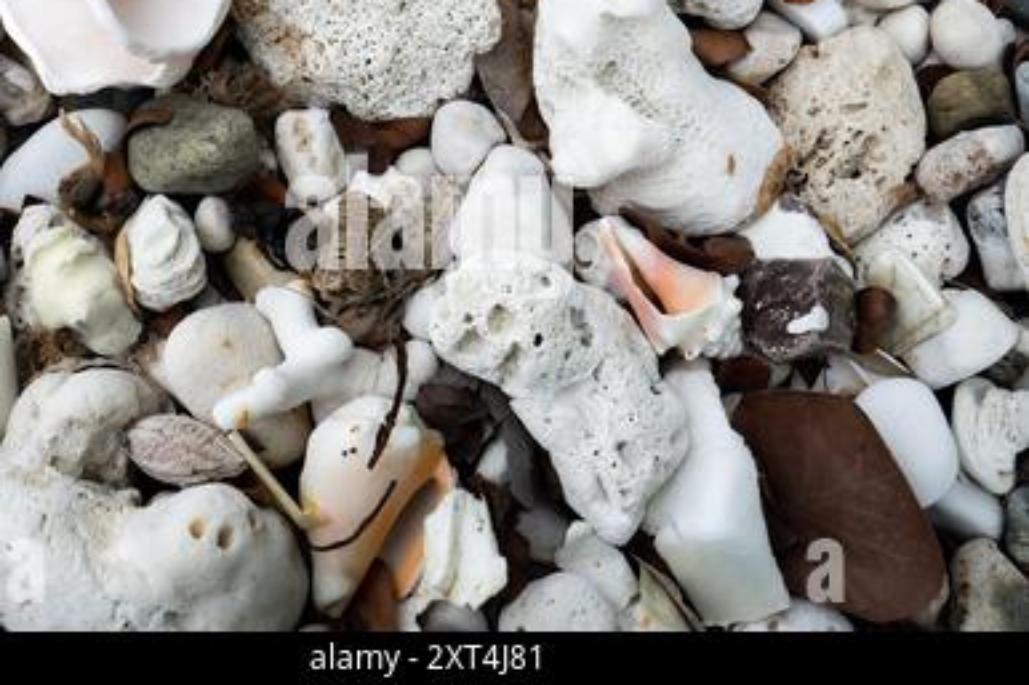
### Please report the distance between the lens and the brown dried leaf located at (841, 502). Answer in a sentence.
From the viewpoint of this photo, the brown dried leaf located at (841, 502) is 0.478 m away.

